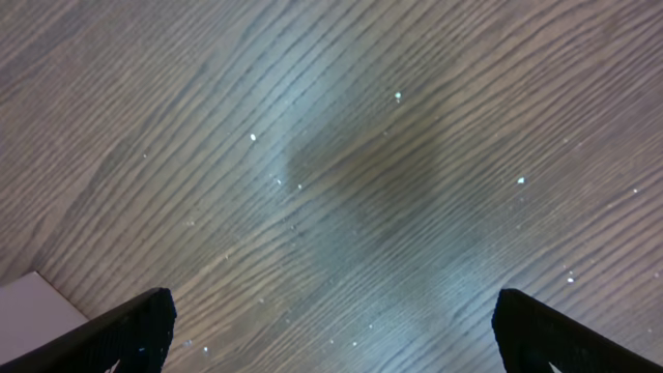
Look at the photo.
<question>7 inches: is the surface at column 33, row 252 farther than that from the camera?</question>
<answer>Yes</answer>
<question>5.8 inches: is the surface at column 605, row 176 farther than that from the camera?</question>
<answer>Yes</answer>
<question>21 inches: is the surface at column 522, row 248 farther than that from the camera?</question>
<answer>No</answer>
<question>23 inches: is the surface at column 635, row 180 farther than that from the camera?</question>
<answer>No</answer>
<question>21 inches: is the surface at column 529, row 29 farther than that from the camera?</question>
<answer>No</answer>
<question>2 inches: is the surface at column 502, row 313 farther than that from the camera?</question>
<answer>Yes</answer>
